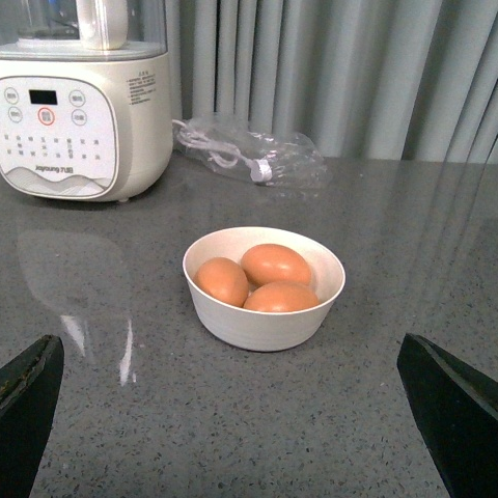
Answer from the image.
How far must the arm move sideways so the gripper is aligned with the bowl at 254,331? Answer in a sentence.
With respect to the gripper tips, the lateral displacement of the bowl at 254,331 is 3.5 centimetres right.

Quick one: depth of the egg at 220,277? Answer in a sentence.
The distance from the camera to the egg at 220,277 comes out to 30.3 centimetres.

the depth at the bowl at 254,331? Answer in a sentence.
The bowl at 254,331 is at a depth of 27.5 centimetres.

